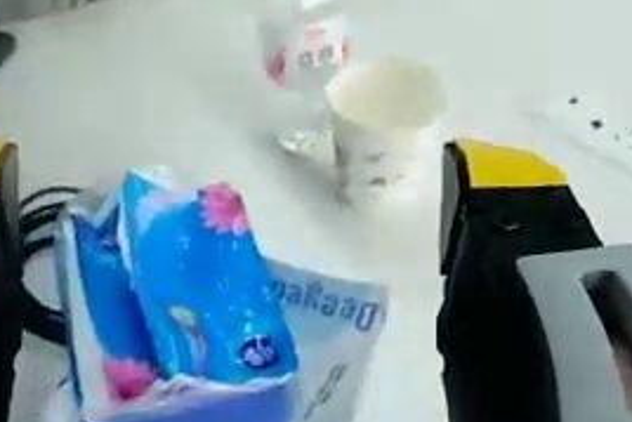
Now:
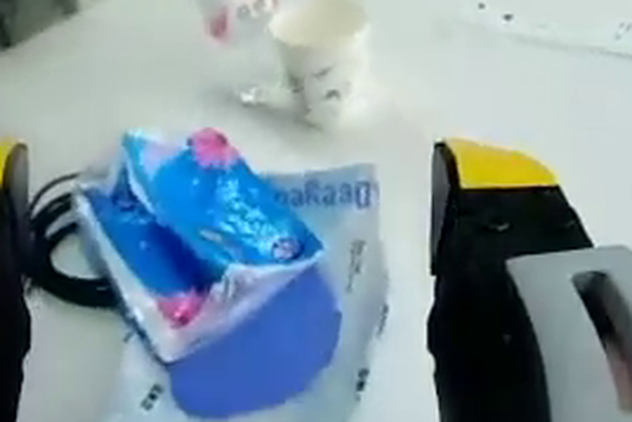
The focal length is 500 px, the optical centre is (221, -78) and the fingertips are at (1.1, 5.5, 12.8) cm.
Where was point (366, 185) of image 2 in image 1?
[374, 306]
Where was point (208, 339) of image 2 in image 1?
[139, 418]
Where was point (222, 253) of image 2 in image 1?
[182, 344]
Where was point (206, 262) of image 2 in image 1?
[159, 351]
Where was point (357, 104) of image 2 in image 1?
[403, 193]
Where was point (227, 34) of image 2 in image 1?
[283, 77]
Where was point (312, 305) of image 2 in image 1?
[261, 421]
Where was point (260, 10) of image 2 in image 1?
[325, 60]
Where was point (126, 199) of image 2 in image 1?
[111, 239]
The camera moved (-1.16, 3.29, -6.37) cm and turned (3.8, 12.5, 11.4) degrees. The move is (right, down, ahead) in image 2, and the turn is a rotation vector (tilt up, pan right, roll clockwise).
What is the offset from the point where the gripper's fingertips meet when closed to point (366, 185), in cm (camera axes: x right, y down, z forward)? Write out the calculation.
In image 1: (374, 306)
Lens distortion: too large to triangulate
Depth by eye: about 24.5 cm
Right of the camera: about 8.2 cm
Down from the camera: about 14.8 cm
Offset = (right, down, depth) - fingertips = (8.2, 14.8, 24.5) - (1.1, 5.5, 12.8) = (7.1, 9.3, 11.7) cm
Between the fingers? no
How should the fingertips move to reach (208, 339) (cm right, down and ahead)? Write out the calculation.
In image 1: (139, 418)
Lens distortion: too large to triangulate
Depth by eye: about 17.6 cm
Right of the camera: about -0.6 cm
Down from the camera: about 19.9 cm
Offset = (right, down, depth) - fingertips = (-0.6, 19.9, 17.6) - (1.1, 5.5, 12.8) = (-1.7, 14.4, 4.8) cm
Between the fingers? no
